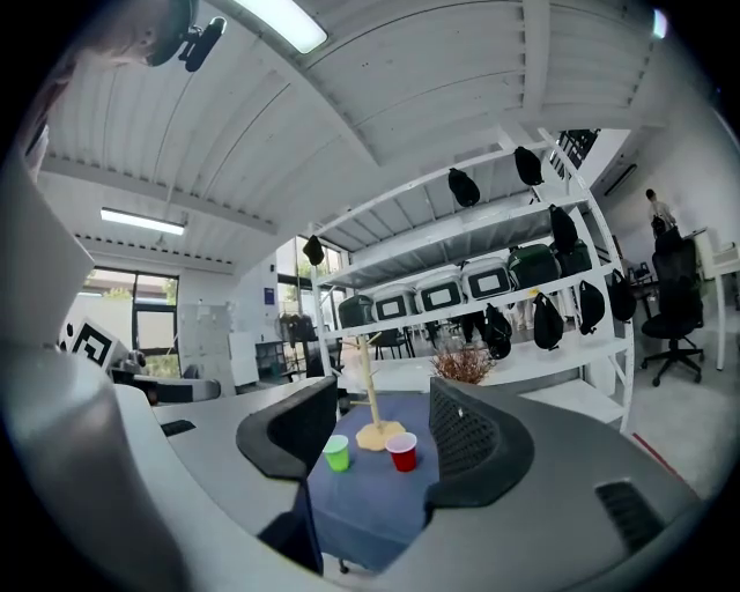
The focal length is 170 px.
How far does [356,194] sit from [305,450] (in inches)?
98.89

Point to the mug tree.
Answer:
(371, 386)

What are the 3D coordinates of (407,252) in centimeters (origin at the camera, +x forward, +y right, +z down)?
(101.1, 17.1, -24.6)

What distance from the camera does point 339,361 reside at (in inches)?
70.87

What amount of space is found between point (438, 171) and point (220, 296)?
4.246 m

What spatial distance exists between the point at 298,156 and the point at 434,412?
2277mm

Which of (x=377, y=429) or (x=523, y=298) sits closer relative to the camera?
(x=377, y=429)

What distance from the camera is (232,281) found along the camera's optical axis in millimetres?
3258

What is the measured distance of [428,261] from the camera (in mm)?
1394

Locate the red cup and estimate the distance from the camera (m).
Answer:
(401,452), 0.299 m

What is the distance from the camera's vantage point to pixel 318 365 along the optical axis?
182.8 centimetres

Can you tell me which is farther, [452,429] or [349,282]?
[349,282]

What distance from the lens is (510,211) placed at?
0.742 metres

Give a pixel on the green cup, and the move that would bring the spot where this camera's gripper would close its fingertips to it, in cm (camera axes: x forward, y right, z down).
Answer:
(337,452), offset (21.9, -9.2, 32.4)

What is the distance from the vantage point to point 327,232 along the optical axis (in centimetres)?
142.1

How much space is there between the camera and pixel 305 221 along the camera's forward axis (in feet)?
8.028

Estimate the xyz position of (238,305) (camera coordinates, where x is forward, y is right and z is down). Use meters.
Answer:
(3.248, -3.078, 0.254)

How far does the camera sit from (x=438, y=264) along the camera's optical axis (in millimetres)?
1472

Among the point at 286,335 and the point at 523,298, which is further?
the point at 286,335

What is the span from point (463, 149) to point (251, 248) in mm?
3748
